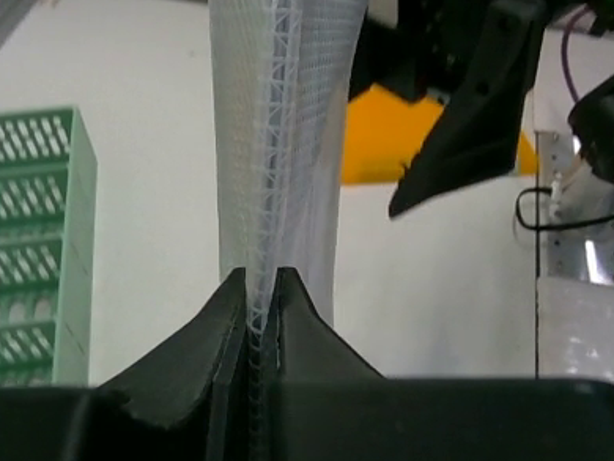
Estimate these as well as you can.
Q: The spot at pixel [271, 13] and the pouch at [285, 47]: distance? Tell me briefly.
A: Just about 7 mm.
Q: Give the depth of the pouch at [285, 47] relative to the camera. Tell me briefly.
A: About 123 mm.
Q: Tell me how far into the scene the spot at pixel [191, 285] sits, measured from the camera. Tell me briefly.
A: Its depth is about 598 mm.
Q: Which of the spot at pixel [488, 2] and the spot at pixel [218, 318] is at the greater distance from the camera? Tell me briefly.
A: The spot at pixel [488, 2] lies farther out.
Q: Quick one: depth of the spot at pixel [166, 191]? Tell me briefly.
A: Maybe 661 mm.
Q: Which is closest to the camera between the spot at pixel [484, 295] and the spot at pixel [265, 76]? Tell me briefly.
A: Pretty sure it's the spot at pixel [265, 76].
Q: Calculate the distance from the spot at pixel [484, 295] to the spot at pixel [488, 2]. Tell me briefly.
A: Just about 358 mm.
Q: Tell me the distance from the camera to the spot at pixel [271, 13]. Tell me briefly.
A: Depth: 122 mm.
